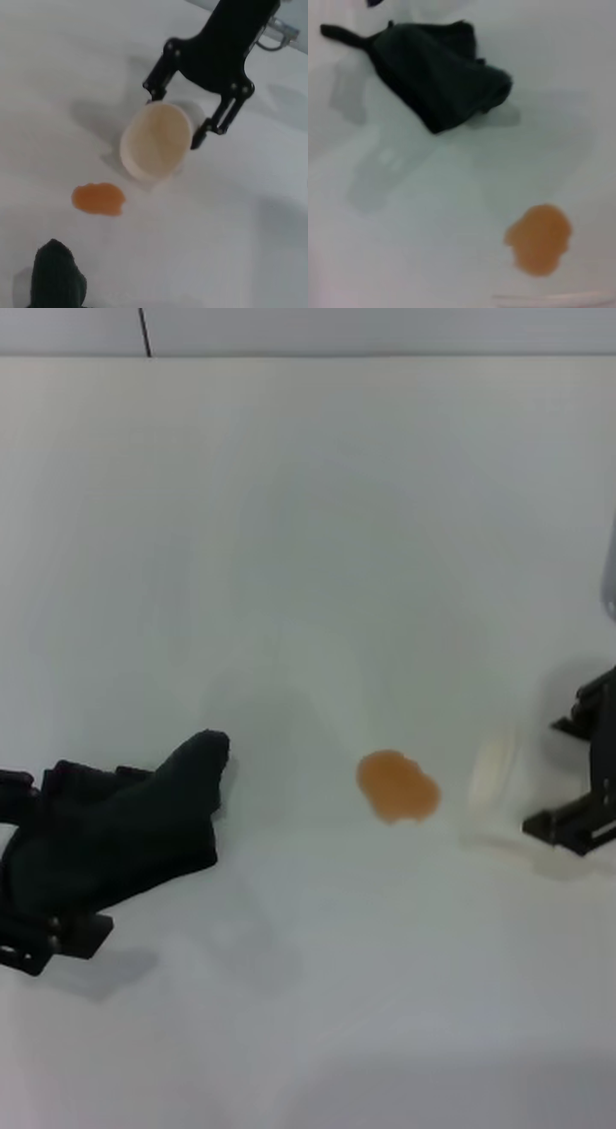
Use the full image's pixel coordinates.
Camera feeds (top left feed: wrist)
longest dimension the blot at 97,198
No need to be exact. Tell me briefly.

Probably 5 cm.

